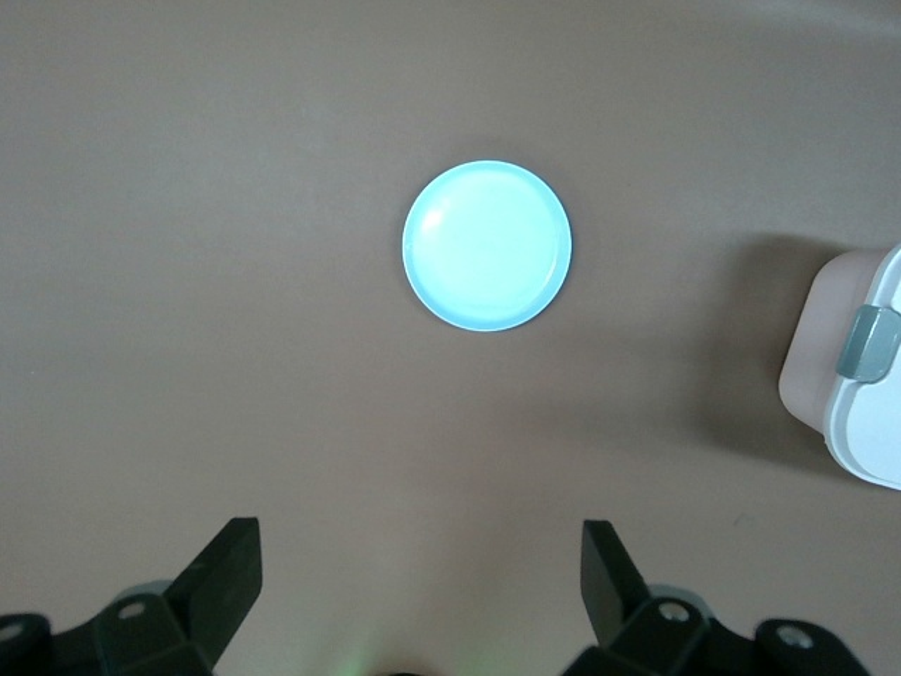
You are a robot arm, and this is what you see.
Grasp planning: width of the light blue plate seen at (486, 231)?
About 0.184 m, judging by the image.
